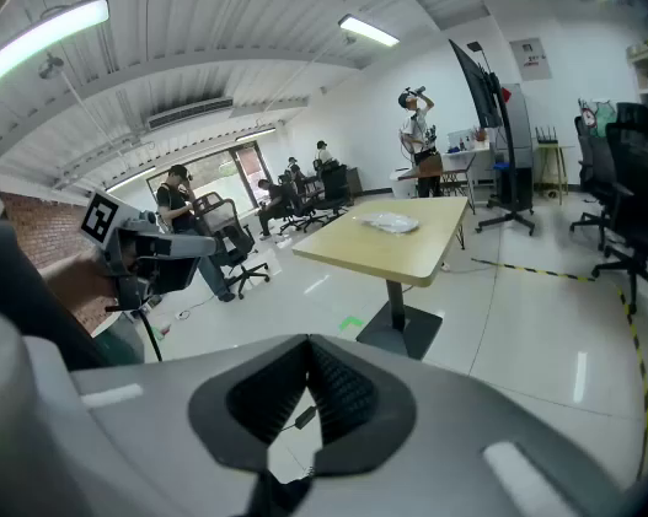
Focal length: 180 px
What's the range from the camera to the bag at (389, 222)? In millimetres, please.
691 mm.
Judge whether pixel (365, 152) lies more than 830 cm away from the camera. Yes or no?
No.
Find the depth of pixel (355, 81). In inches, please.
112.4 in.
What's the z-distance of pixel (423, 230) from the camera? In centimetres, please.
59.5 cm.
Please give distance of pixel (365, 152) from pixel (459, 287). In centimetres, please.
357.6 cm.
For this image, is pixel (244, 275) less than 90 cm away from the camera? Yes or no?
No.
